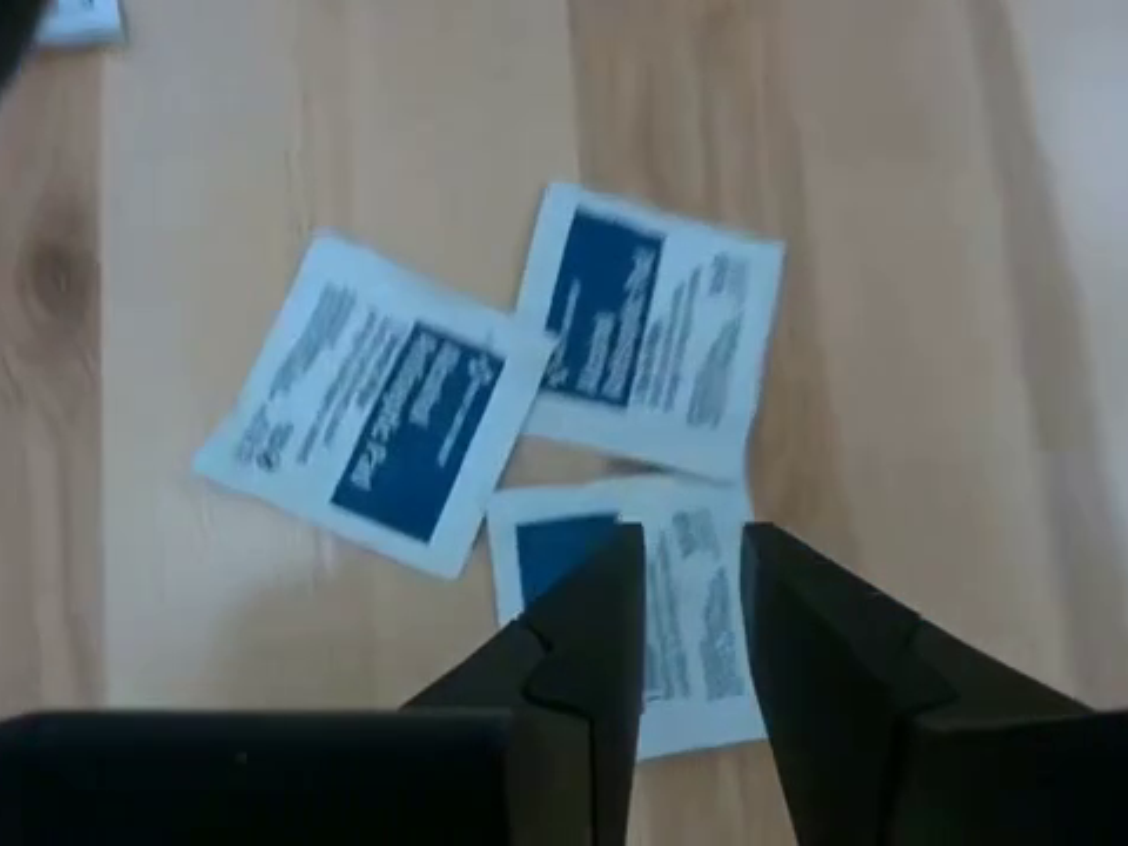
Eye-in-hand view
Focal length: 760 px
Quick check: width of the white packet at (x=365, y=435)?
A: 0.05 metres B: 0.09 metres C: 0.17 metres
A
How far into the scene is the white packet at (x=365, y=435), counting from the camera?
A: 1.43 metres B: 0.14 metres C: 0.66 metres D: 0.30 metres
B
